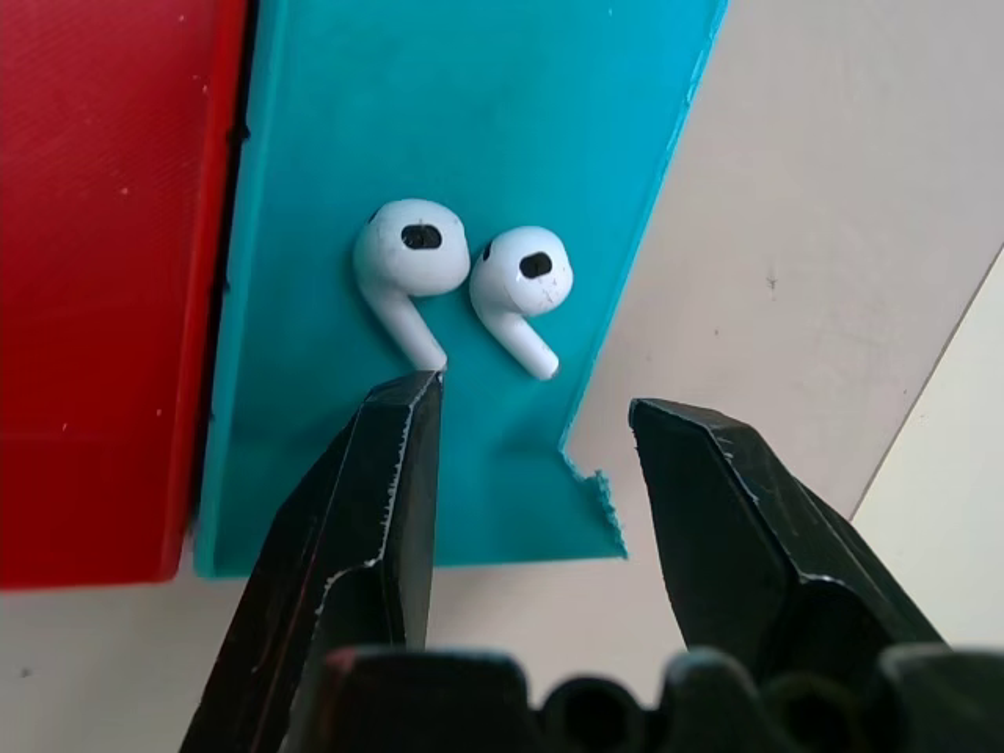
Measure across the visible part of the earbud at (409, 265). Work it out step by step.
Actual span ~ 2.2 cm
Edges: (392, 337), (426, 201)
Span in pixels = sqrt((426 - 392)**2 + (337 - 201)**2) = 140 px
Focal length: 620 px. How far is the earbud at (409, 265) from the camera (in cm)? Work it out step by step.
Distance from the camera = focal length * actual span / span in pixels = 620 * 2.2 / 140 = 9.7 cm
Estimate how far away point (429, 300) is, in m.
0.106
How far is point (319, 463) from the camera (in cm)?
7.1
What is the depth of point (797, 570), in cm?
6.2
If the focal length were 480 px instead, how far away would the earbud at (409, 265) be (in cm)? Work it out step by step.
Distance from the camera = focal length * actual span / span in pixels = 480 * 2.2 / 140 = 7.5 cm
